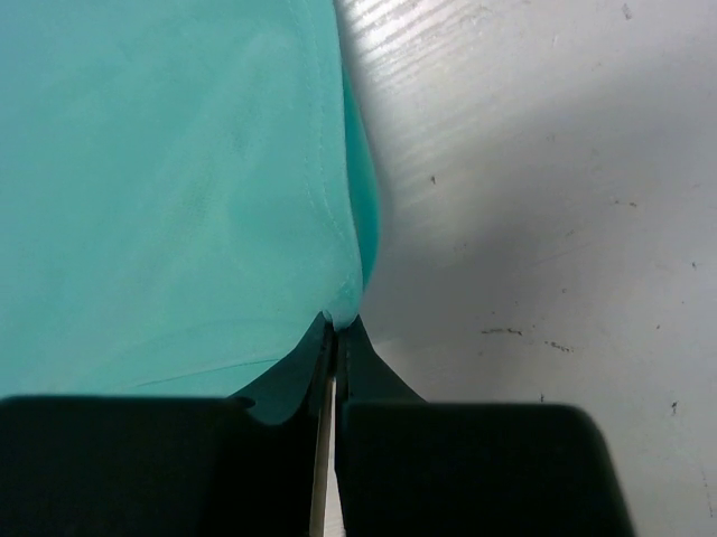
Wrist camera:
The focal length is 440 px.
camera-to-teal cloth near 169,190 distance (centimetres): 17.0
real distance the spot at pixel 361,274 to the teal cloth near 169,190 (centimetres): 8.2
closer: the spot at pixel 109,20 or the spot at pixel 210,339: spot at pixel 109,20
extra camera distance the spot at pixel 241,140 compared to the spot at pixel 315,503 (centimetres): 8.5
nearest pick (the spot at pixel 652,484, the spot at pixel 555,289): spot at pixel 555,289
measured distance the spot at pixel 210,339 to the spot at pixel 241,140 (centimetres): 8.9
the spot at pixel 361,274 camera depth (centimetres): 17.2
point-to-point distance the spot at pixel 109,20–the spot at pixel 555,289 (centimetres): 18.6
